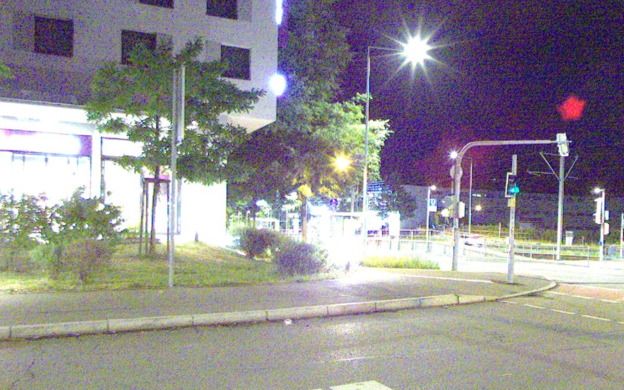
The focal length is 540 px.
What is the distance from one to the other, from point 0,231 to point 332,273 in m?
6.66

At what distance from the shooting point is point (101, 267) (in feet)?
37.8

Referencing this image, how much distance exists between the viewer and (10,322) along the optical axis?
6477 mm

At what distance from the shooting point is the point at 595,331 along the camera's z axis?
7382 millimetres

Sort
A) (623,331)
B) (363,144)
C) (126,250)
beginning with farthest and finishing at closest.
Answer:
1. (363,144)
2. (126,250)
3. (623,331)

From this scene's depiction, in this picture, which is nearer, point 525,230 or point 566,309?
point 566,309

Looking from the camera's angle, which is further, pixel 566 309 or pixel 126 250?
pixel 126 250

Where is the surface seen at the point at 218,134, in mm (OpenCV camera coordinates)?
(-2632, -1616, 15481)

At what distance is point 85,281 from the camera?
30.4ft

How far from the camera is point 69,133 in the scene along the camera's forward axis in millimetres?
19669

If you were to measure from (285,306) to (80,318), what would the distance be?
112 inches

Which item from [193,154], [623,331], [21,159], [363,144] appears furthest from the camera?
[363,144]

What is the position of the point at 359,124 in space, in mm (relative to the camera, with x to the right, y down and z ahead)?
(2904, -4075, 32923)

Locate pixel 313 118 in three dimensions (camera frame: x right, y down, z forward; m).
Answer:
(0.10, -4.50, 33.39)

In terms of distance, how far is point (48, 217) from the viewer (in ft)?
39.2

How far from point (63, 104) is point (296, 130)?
16.5 meters

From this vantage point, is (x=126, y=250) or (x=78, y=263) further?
(x=126, y=250)

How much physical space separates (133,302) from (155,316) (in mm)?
865

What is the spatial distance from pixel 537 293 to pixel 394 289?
3.85 meters

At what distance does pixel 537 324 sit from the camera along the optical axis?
7.80 meters

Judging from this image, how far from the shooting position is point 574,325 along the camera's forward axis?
7803mm

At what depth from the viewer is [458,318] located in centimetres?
825

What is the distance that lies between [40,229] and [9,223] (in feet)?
2.31
